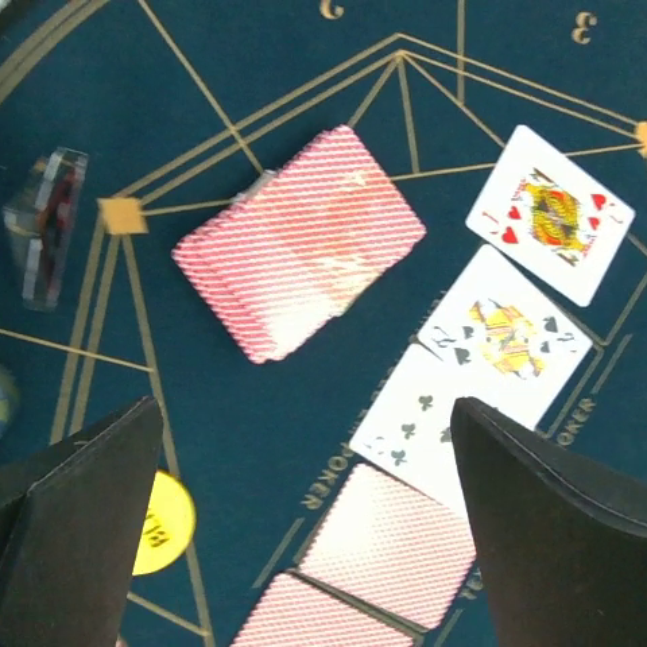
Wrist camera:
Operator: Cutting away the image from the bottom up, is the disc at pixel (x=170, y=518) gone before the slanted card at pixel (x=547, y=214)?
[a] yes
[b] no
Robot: [a] yes
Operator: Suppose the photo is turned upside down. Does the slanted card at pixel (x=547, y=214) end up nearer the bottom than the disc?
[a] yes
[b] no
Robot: [a] yes
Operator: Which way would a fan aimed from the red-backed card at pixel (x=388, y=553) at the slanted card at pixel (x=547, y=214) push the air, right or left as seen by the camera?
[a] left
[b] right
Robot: [b] right
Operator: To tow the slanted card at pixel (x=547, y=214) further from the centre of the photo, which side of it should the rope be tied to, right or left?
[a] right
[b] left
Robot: [a] right
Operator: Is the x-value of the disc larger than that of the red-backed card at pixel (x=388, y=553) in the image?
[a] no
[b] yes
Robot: [a] no
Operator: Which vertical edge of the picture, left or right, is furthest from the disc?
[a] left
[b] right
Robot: [b] right
